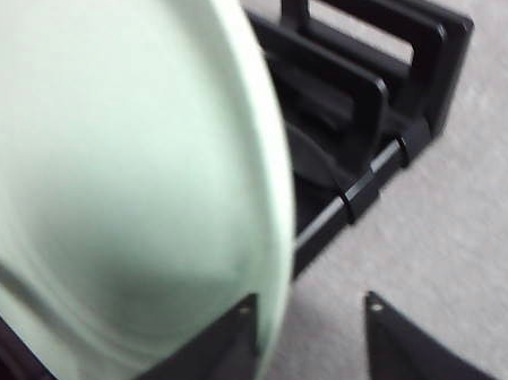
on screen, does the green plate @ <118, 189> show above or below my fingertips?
In the image, the green plate @ <118, 189> is above the fingertips.
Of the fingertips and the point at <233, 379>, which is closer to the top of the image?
The fingertips are nearer the top of the image than the point at <233, 379>.
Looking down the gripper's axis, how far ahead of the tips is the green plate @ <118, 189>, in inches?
About 1.5 in, forward only.
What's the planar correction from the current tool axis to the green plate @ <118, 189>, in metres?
The gripper should go 0.060 m to the left and 0.020 m up.
